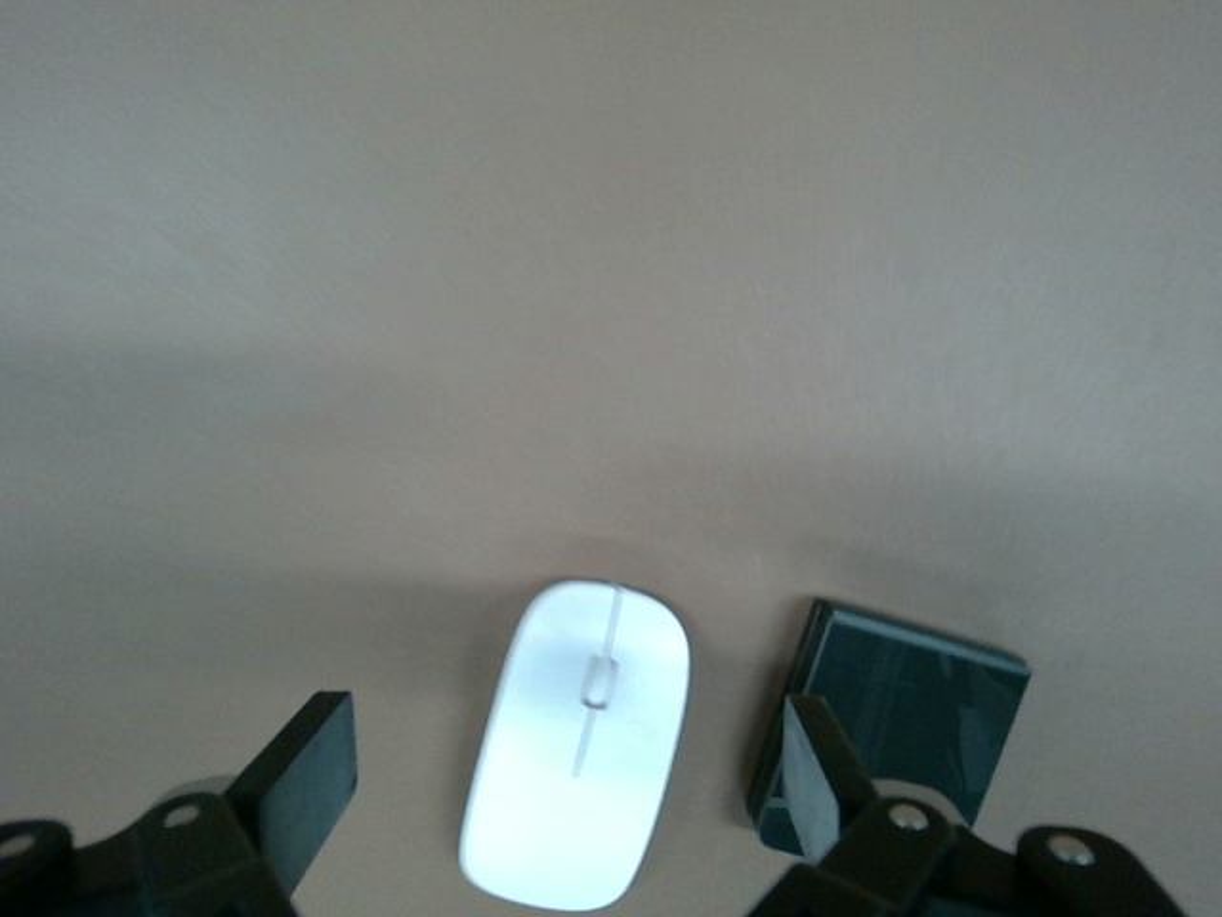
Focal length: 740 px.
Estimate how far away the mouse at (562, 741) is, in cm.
22.6
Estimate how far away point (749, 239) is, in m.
0.23
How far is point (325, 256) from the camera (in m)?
0.22
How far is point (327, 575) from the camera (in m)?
0.23
